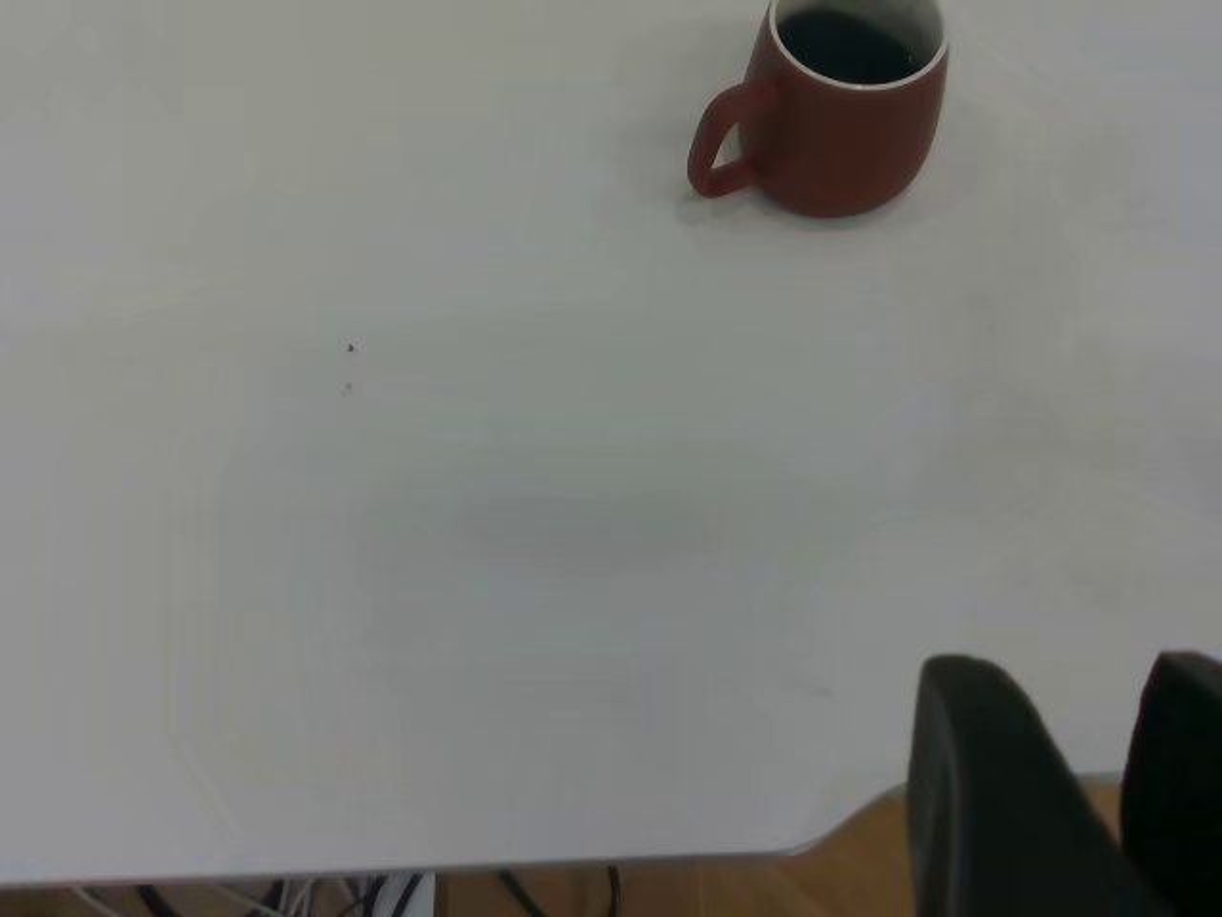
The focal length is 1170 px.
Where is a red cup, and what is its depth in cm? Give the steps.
Pixel: (842, 125)
Edge pixels: (707, 108), (940, 108)
Size in the image = 940 − 707 = 233 px
Real size ≈ 10.8 cm
Distance from the camera = focal length × real size / size in the image = 1170 × 10.8 / 233 = 54.2 cm
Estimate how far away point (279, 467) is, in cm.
52.4
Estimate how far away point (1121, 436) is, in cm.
52.6
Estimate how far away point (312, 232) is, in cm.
58.2
